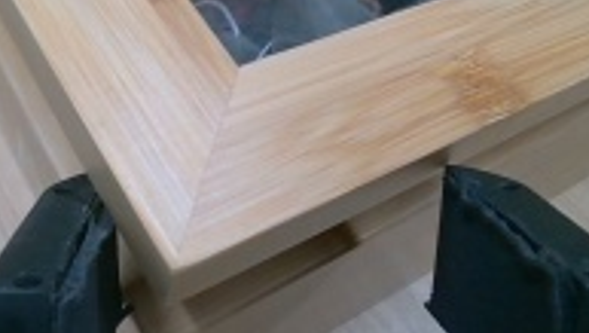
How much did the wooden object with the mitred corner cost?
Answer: The photo can't tell us that
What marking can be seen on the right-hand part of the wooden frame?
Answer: There is a darker brown, speckled patch across the wood grain.
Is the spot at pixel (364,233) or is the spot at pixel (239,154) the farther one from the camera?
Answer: The spot at pixel (364,233).
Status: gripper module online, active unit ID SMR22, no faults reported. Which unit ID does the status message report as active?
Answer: SMR22
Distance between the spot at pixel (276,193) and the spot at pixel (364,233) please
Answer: 3.3 cm.
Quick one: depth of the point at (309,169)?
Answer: 8.5 cm.
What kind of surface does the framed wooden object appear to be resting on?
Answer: A pale, wood-look surface
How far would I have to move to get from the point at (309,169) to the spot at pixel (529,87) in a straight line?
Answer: 3.7 cm.
